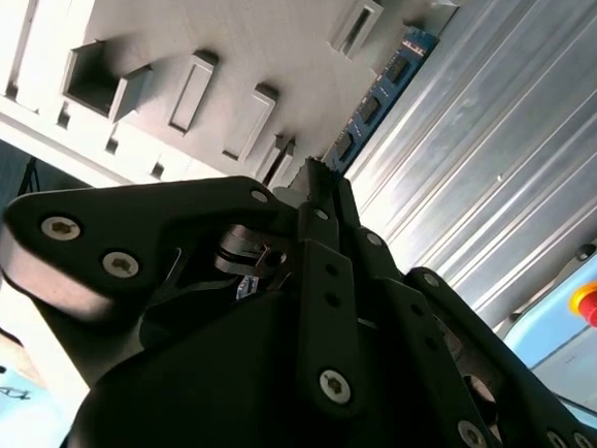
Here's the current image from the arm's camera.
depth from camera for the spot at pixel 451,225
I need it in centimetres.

35.0 centimetres.

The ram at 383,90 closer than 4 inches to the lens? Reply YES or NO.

NO.

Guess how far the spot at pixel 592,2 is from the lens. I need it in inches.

10.4 inches.

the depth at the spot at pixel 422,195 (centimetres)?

33.6 centimetres.

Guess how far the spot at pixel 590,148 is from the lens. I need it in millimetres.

313 millimetres.

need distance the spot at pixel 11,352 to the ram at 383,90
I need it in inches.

5.3 inches.

